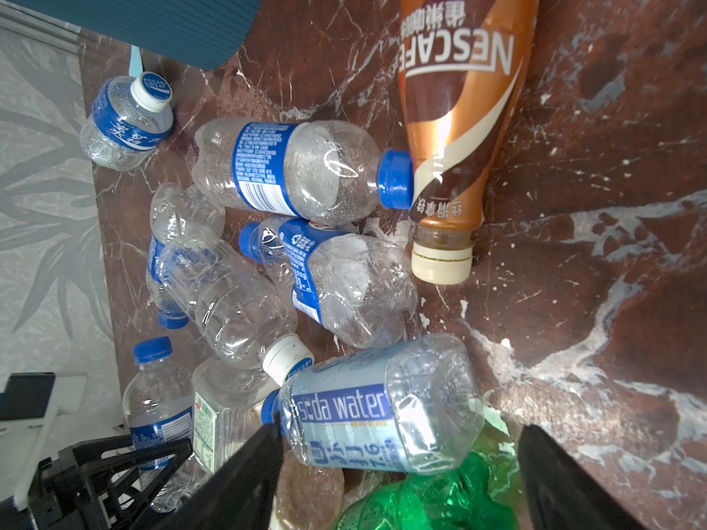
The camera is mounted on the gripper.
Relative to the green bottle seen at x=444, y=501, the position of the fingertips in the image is higher.
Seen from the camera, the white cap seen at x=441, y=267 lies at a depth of 15.0 cm.
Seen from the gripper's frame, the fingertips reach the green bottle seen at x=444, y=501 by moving 2.5 cm to the right, 7.3 cm down and 2.0 cm forward.
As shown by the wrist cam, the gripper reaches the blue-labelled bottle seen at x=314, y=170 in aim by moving up.
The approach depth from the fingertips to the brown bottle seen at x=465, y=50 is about 7.3 cm.
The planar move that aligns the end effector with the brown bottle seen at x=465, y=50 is 2.8 cm to the right and 10.5 cm up.
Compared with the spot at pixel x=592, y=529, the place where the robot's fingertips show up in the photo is higher.
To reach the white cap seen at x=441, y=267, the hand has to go right.
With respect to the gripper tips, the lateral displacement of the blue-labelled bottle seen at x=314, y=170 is 4.3 cm to the left.
